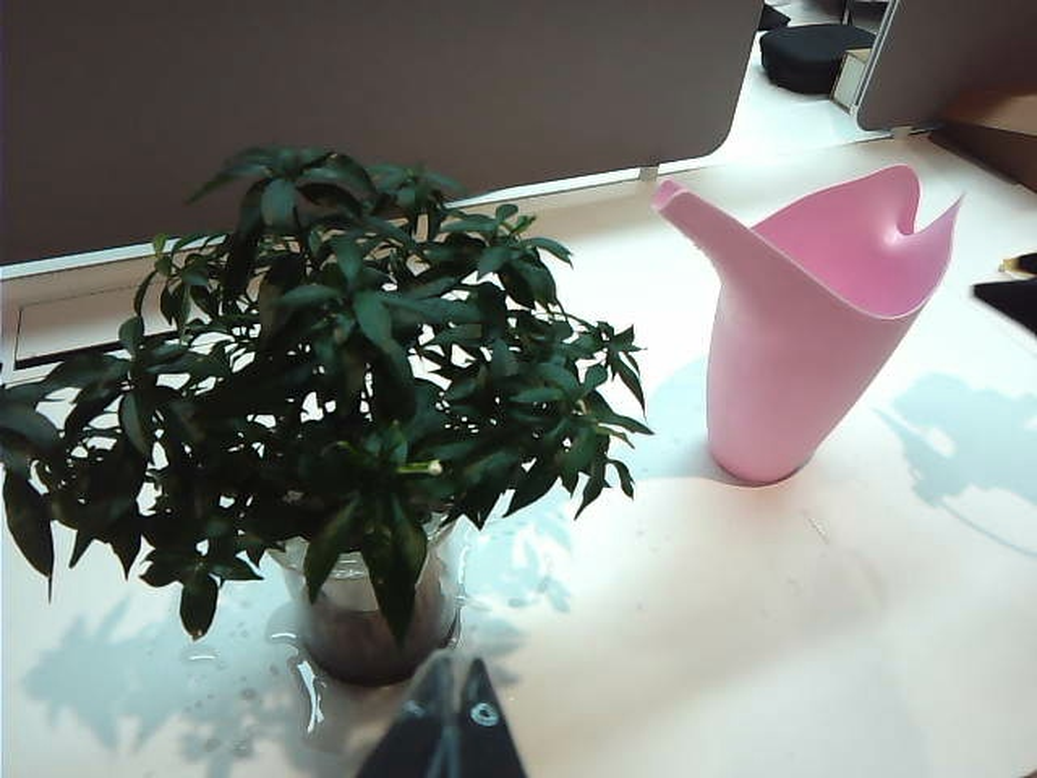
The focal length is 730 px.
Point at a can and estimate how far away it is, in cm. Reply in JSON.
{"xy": [810, 324], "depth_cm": 44.3}
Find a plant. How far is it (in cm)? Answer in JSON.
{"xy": [342, 391], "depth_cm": 22.8}
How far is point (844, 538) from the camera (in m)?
0.56
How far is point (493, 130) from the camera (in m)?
0.78
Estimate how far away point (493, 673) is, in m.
0.47
